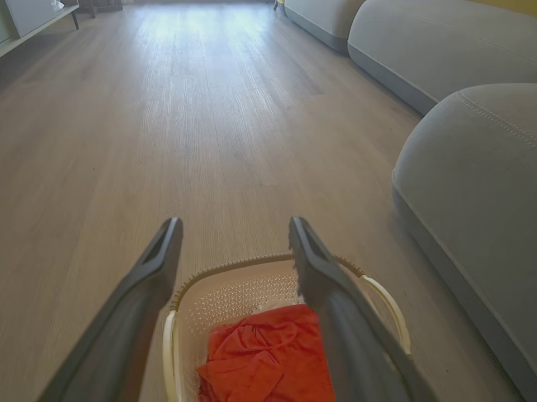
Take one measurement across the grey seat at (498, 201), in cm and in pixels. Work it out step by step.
Actual span: about 45.5 cm
Edges: (498, 84), (498, 357)
Span in pixels = 357 - 84 = 273 px
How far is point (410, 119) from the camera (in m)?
1.082
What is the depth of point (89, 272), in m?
0.577
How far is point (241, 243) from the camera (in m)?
0.631
